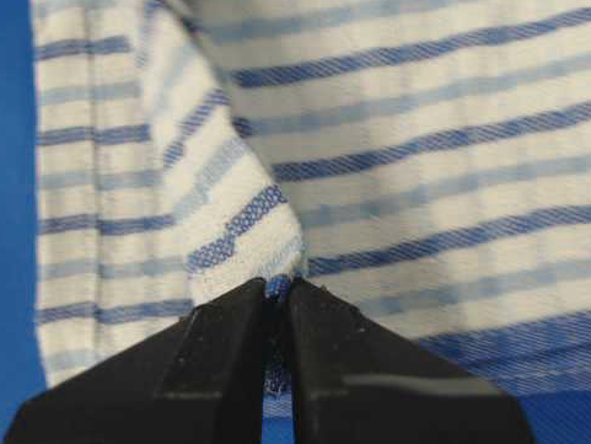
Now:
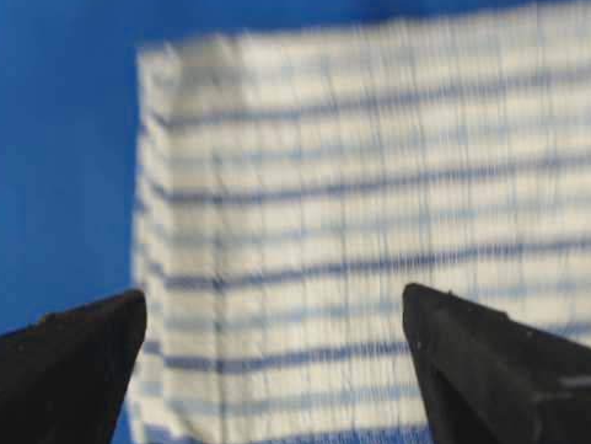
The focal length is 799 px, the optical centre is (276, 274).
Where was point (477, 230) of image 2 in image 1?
[419, 117]
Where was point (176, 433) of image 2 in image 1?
hidden
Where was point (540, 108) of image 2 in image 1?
out of view
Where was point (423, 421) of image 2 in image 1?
hidden
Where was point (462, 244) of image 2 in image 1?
[403, 133]
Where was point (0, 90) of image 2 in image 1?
out of view
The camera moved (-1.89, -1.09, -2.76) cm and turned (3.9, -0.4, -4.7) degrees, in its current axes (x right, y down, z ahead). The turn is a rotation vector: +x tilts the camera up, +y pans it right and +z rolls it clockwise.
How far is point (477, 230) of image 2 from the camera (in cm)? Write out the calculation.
In image 1: (419, 117)
Lens distortion: small
Without the rotation = (419, 117) rotated by (-3.9, 0.4, 4.7) degrees = (433, 185)
Parallax in y = 185 - 230 = -45 px
Pixels from centre = 185 - 274 = -89 px
Depth = (focal length * move down - pixels from centre * move ahead) / parallax = (799 * (-1.09) - (-89) * (-2.76)) / (-45) = (-870.91 - 245.64) / (-45) = -1116.55 / (-45) = 24.8 cm
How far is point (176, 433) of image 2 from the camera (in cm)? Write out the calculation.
In image 1: hidden, so can't triangulate
Depth by eye ~ 23.2 cm
